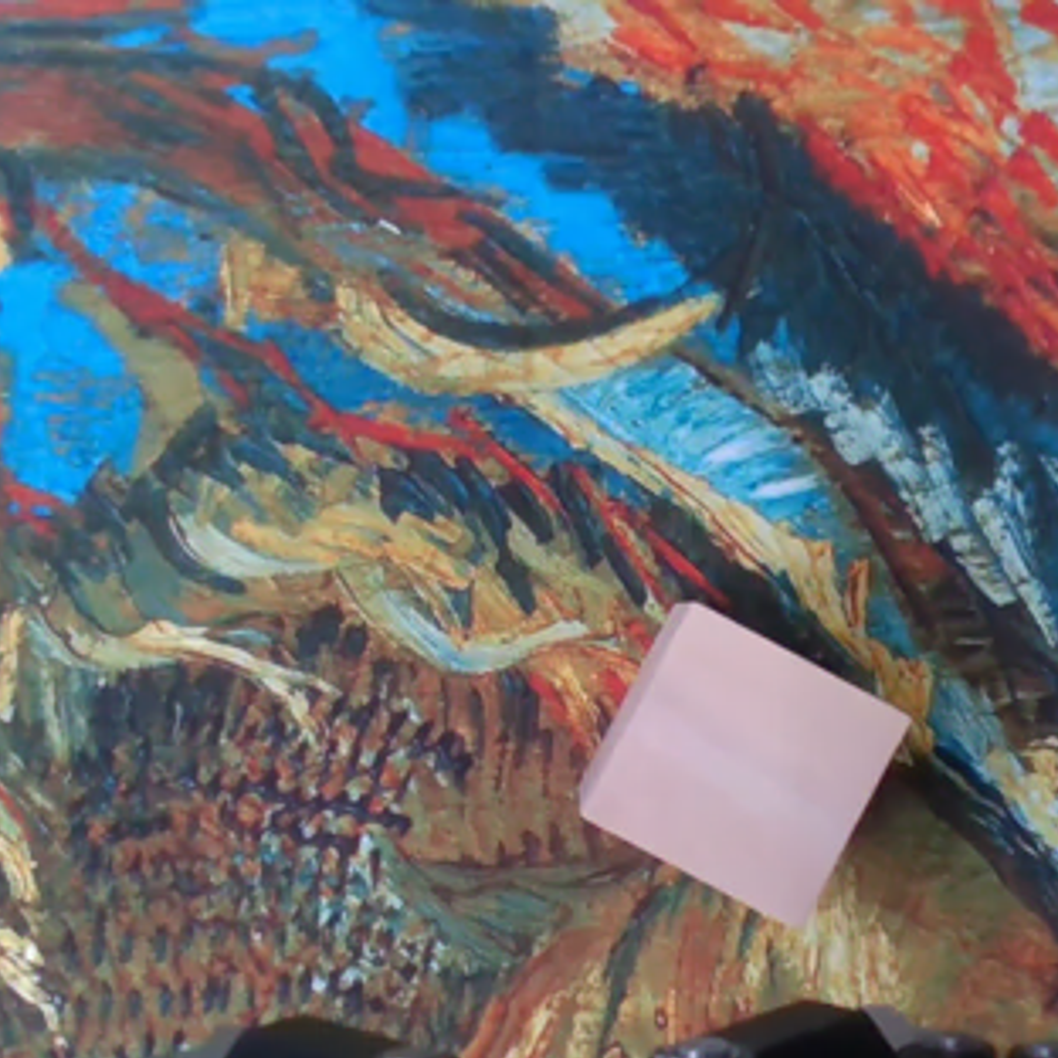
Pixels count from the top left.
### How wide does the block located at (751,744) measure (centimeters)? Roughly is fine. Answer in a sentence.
The real width of the block located at (751,744) is roughly 6 cm.

